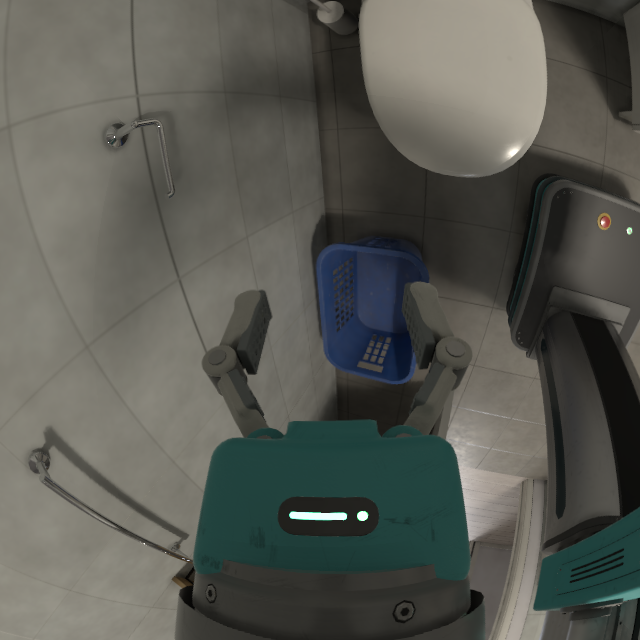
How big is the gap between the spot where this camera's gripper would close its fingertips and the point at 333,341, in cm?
112.1

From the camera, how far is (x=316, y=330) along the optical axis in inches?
51.64

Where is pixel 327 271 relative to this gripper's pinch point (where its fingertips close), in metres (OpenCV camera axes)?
(0.021, -0.170, 0.915)

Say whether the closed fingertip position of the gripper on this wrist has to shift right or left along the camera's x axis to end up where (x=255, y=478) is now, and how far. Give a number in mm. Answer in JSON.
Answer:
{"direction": "left", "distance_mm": 20}

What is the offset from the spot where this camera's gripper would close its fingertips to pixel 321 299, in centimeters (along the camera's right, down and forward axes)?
(-0.1, -7.0, 94.9)

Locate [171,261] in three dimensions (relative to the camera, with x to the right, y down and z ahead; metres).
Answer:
(-0.312, -0.123, 0.544)

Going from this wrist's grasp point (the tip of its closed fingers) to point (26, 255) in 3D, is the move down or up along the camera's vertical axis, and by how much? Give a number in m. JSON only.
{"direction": "up", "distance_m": 0.091}

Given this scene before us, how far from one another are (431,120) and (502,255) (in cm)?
68.2

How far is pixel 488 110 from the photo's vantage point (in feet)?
1.228

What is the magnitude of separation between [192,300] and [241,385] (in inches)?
23.79

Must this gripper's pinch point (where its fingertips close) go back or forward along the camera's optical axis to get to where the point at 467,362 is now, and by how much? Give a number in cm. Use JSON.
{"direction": "back", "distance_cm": 3.7}

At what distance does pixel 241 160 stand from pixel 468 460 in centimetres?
209.0

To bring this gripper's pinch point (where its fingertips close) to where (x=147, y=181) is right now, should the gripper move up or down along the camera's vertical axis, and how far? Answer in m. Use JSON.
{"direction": "up", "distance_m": 0.257}

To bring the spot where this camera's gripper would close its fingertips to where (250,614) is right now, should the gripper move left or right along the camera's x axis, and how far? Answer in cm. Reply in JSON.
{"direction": "left", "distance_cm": 1.7}

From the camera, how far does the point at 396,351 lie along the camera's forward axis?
1.256 metres

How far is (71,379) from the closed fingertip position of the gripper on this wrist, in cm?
52.0

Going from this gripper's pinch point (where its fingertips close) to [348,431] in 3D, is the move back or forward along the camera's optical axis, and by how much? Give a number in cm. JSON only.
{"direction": "back", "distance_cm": 5.7}

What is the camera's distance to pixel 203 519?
0.046 metres

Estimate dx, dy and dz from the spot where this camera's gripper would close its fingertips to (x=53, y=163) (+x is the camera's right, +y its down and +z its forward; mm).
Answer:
(-416, -235, 140)

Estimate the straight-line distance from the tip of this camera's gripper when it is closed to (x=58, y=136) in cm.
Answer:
51.3
